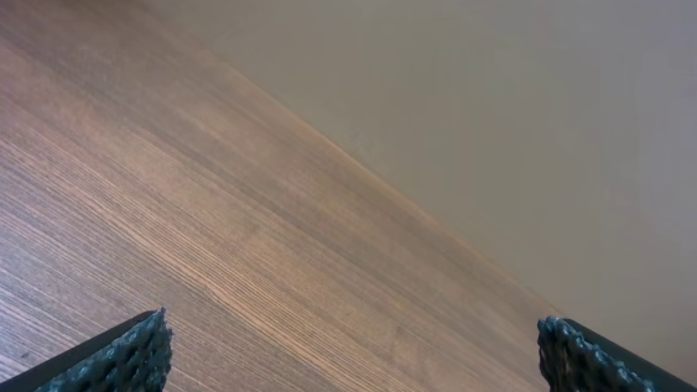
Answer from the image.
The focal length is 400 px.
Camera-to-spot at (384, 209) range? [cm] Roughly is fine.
56

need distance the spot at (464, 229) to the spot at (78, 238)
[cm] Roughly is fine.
52

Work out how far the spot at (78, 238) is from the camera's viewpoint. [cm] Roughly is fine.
27

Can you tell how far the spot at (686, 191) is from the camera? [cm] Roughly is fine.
55

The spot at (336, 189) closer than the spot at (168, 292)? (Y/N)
N

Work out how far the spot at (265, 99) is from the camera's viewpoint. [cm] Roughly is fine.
60

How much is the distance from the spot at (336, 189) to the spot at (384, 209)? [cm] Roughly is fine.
8

